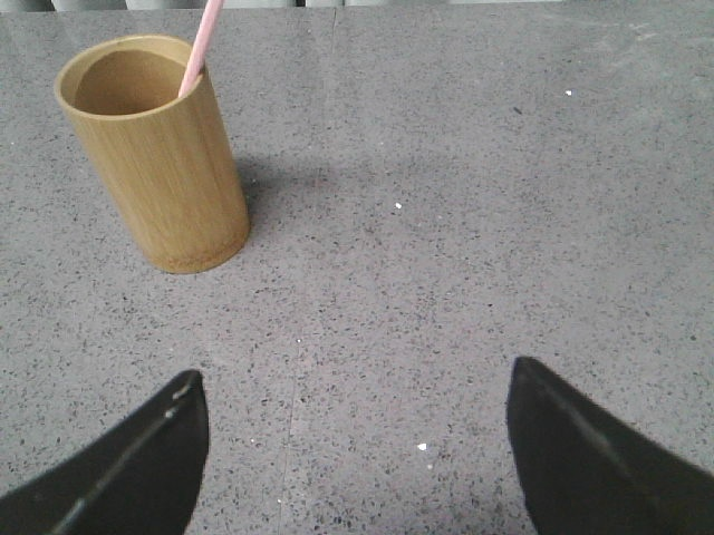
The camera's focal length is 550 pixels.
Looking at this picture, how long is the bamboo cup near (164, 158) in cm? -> Approx. 14.7 centimeters.
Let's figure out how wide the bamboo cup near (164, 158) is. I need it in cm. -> Approx. 7.4 centimeters.
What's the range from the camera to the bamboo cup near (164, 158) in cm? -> Approx. 29.3 centimeters.
